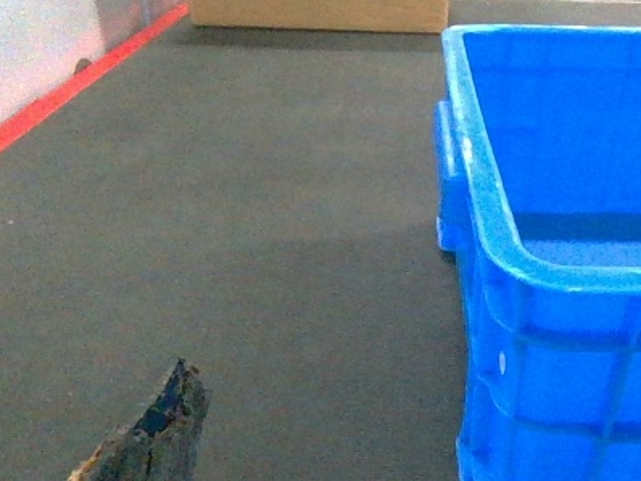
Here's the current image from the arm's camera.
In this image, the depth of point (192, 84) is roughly 922 millimeters.
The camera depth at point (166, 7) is 1306 millimeters.
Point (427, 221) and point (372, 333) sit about 156 millimeters from each other.
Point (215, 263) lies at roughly 525 millimeters from the camera.
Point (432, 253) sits 514 millimeters from the camera.
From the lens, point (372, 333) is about 436 millimeters away.
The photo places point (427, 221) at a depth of 558 millimeters.
